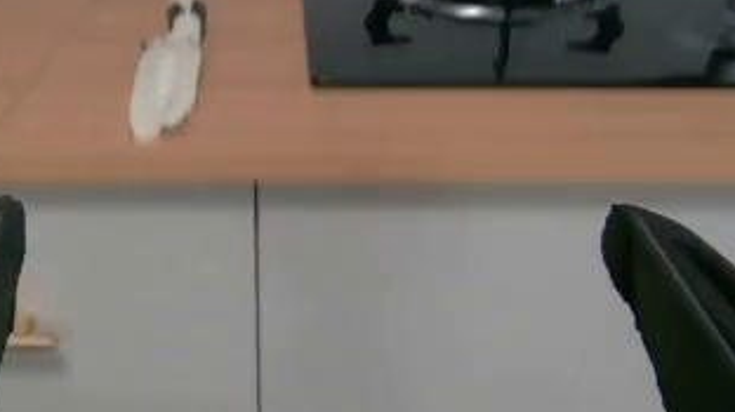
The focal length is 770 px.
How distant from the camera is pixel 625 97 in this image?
53.9 cm

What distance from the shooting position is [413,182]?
1.533 feet

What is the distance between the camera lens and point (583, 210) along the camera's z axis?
503 mm

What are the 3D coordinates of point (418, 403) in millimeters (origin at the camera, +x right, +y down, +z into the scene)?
(37, 151, 589)

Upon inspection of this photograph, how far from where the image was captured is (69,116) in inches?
18.21

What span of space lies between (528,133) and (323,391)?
0.238m

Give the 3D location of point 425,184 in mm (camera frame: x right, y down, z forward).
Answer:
(32, -12, 471)

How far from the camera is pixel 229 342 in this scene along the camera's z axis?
0.527 m

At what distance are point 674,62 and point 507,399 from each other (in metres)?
0.273

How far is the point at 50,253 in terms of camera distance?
1.511ft

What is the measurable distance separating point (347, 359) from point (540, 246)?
155 millimetres

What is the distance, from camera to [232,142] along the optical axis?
45.0 cm

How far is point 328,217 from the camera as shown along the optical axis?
18.60 inches

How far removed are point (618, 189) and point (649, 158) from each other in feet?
0.086

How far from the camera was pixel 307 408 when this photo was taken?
22.80 inches

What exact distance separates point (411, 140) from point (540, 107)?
100 mm

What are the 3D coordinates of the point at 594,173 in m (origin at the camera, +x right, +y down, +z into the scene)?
(0.130, -0.018, 0.473)
